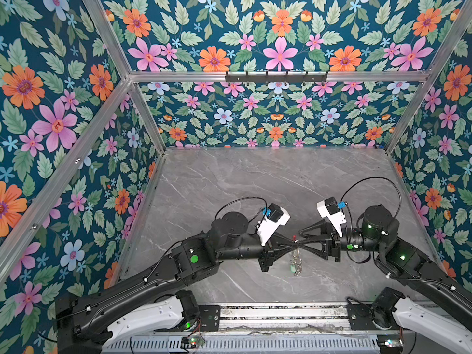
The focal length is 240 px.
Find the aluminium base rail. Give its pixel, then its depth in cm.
(321, 316), 76.8 cm
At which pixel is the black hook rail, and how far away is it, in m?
(286, 78), 0.933 m
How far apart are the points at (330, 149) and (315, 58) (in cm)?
47.6
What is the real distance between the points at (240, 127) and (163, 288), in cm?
84.5
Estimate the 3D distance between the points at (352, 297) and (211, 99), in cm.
94.2
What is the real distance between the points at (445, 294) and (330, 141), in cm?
87.1
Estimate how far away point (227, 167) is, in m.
1.151
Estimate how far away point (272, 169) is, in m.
1.143
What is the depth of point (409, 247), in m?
0.535
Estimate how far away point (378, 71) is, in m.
0.952
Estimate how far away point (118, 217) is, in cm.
93.6
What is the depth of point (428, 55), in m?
0.903
